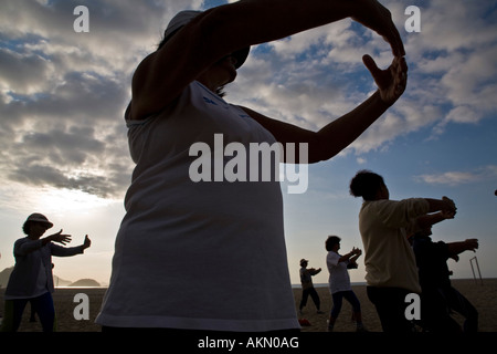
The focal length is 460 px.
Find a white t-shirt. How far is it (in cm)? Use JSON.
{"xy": [198, 230], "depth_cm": 116.6}
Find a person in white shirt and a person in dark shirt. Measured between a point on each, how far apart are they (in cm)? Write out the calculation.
Person in white shirt: pixel (391, 245), depth ≈ 292.6 cm
Person in dark shirt: pixel (442, 284), depth ≈ 367.2 cm
Gap in the image plane ≈ 77.0 cm
Depth gap = 367.2 - 292.6 = 74.6 cm
Straight-line distance = sqrt(gap in the image plane^2 + depth gap^2) = sqrt(77.0^2 + 74.6^2) = 107.2 cm
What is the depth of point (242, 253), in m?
1.171
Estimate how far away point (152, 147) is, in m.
1.245
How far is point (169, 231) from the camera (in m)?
1.165
